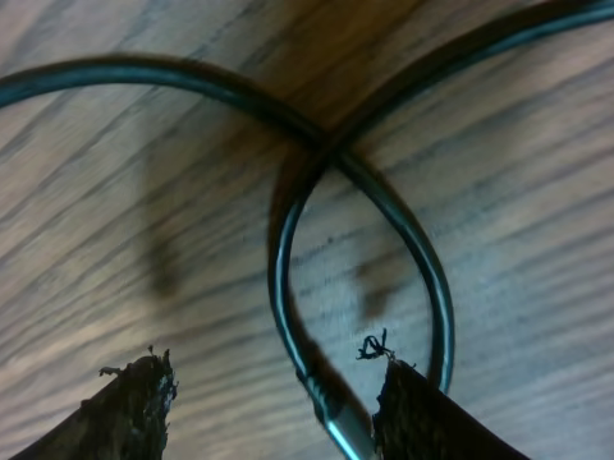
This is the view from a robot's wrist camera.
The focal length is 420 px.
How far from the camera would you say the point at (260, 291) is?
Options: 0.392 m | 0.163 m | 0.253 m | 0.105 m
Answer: 0.105 m
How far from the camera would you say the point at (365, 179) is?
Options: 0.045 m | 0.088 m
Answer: 0.088 m
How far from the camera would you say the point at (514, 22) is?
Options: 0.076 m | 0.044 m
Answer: 0.076 m
